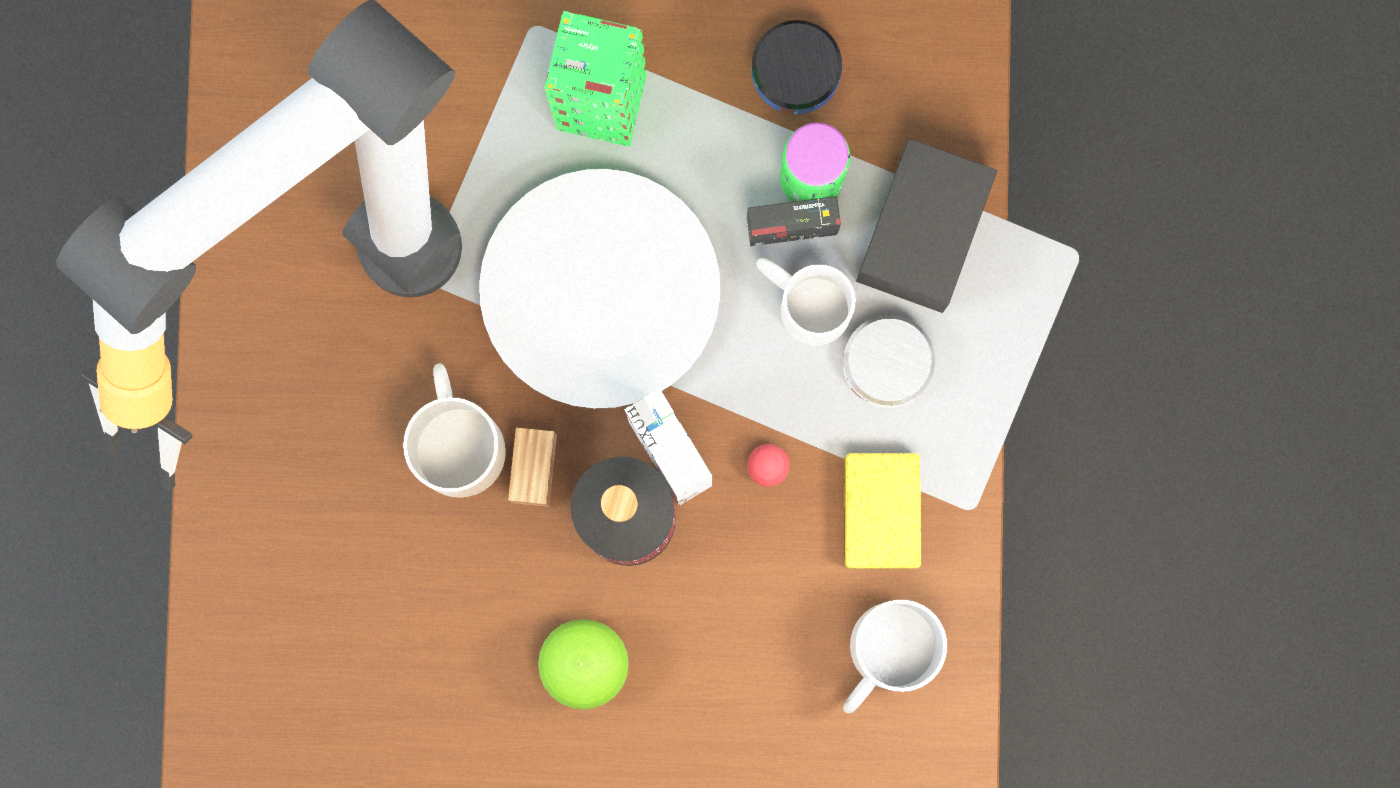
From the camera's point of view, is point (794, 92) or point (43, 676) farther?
point (43, 676)

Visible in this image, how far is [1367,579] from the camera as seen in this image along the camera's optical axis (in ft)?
12.069

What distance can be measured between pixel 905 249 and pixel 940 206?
2.02 inches

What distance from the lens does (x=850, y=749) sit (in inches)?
109.48

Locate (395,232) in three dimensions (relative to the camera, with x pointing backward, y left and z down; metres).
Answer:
(-2.598, 0.265, -0.140)

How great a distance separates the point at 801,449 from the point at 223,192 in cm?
74.8

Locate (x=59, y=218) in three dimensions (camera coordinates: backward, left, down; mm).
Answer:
(-3721, 798, -219)

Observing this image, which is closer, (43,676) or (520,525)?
(520,525)

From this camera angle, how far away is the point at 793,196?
2781mm

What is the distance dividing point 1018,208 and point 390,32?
166.8 cm

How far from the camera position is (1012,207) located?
3.719m

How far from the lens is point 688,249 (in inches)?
110.42

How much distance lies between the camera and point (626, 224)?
281.7 centimetres

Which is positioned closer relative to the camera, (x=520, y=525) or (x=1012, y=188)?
(x=520, y=525)

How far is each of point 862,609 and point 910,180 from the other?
0.402 metres

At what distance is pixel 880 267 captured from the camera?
273.9 centimetres

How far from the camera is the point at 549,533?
279.8 cm
